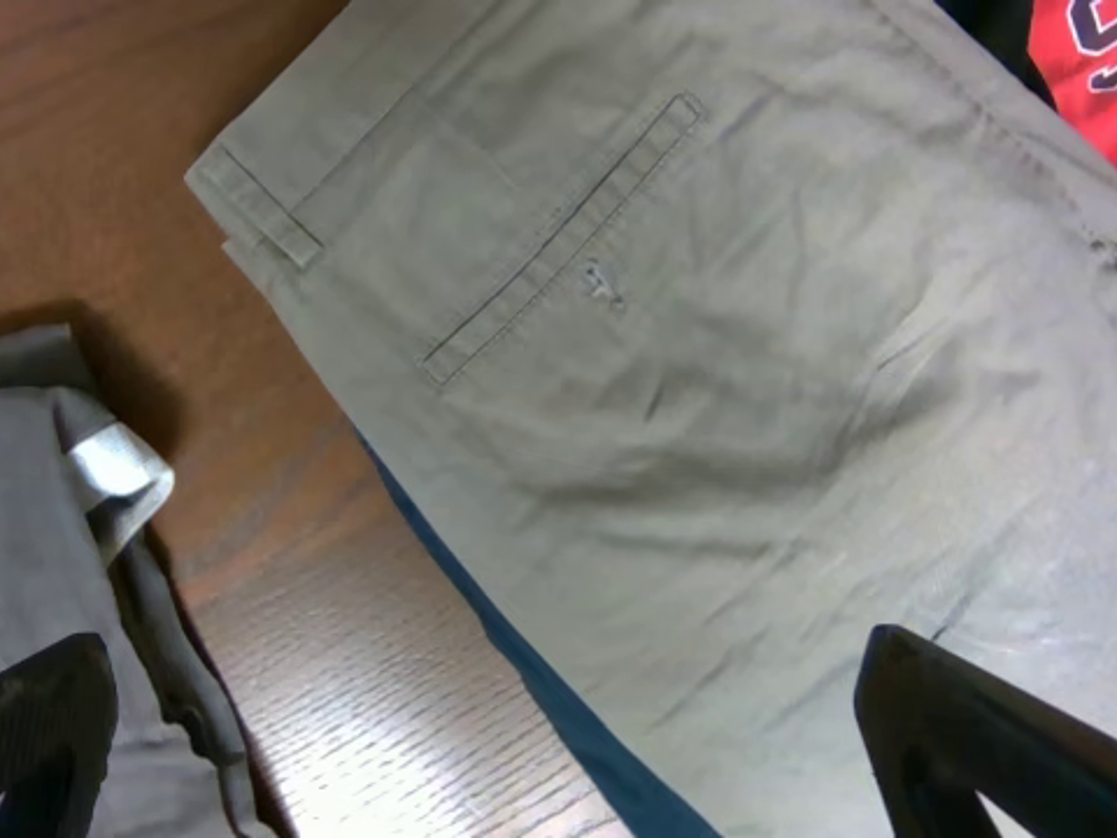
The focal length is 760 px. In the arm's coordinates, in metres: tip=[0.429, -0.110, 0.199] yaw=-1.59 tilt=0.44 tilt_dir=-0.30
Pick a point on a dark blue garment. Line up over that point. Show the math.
Dark blue garment: at (650, 792)
Where the gripper would land: (415, 507)
Error right in the image ≈ 0.098 m
Error up in the image ≈ -0.120 m
Image right, in the arm's axes = (cos(yaw), sin(yaw)) = (cos(-1.59), sin(-1.59)) = (-0.019, -1.000)
Image up, in the arm's axes = (-sin(yaw), cos(yaw)) = (1.000, -0.019)
Move = error right × image right + error up × image up = 0.098 × (-0.019, -1.000) + (-0.120) × (1.000, -0.019) = (-0.122, -0.096) m
New position = tip + move = (0.429, -0.110) + (-0.122, -0.096) = (0.307, -0.206) m
Length of the move = √((-0.122)² + (-0.096)²) = 0.155 m
Lined up before the move (within 0.02 m)? 0.155 ≥ 0.02, so no
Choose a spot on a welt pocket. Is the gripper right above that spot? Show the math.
Welt pocket: at (489, 322)
Where the gripper would land: (415, 507)
Error right in the image ≈ 0.027 m
Error up in the image ≈ 0.068 m
Image right, in the arm's axes = (cos(yaw), sin(yaw)) = (cos(-1.59), sin(-1.59)) = (-0.019, -1.000)
Image up, in the arm's axes = (-sin(yaw), cos(yaw)) = (1.000, -0.019)
Move = error right × image right + error up × image up = 0.027 × (-0.019, -1.000) + 0.068 × (1.000, -0.019) = (0.067, -0.028) m
New position = tip + move = (0.429, -0.110) + (0.067, -0.028) = (0.496, -0.138) m
Length of the move = √(0.067² + (-0.028)²) = 0.073 m
Lined up (within 0.02 m)? 0.073 ≥ 0.02, so no
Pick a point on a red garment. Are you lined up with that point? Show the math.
Red garment: at (1083, 50)
Where the gripper would land: (415, 507)
Error right in the image ≈ 0.282 m
Error up in the image ≈ 0.191 m
Image right, in the arm's axes = (cos(yaw), sin(yaw)) = (cos(-1.59), sin(-1.59)) = (-0.019, -1.000)
Image up, in the arm's axes = (-sin(yaw), cos(yaw)) = (1.000, -0.019)
Move = error right × image right + error up × image up = 0.282 × (-0.019, -1.000) + 0.191 × (1.000, -0.019) = (0.186, -0.286) m
New position = tip + move = (0.429, -0.110) + (0.186, -0.286) = (0.615, -0.396) m
Length of the move = √(0.186² + (-0.286)²) = 0.341 m
Lined up (within 0.02 m)? 0.341 ≥ 0.02, so no
